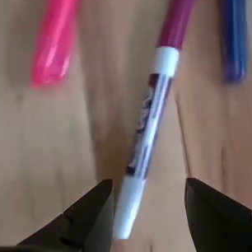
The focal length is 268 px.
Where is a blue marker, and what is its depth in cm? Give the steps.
Position in the image: (235, 36)
Endpoints: (222, 39), (246, 38)
Span in pixels = sqrt((246 - 222)**2 + (39 - 38)**2) = 24 px
Real span ~ 1.1 cm
Depth = focal length * real span / span in pixels = 268 * 1.1 / 24 = 12.3 cm
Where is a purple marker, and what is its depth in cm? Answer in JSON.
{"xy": [148, 103], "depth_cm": 12.5}
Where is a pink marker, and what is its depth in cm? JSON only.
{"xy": [57, 39], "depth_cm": 11.9}
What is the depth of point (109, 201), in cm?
8.9
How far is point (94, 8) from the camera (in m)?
0.130
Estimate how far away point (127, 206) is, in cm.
12.2
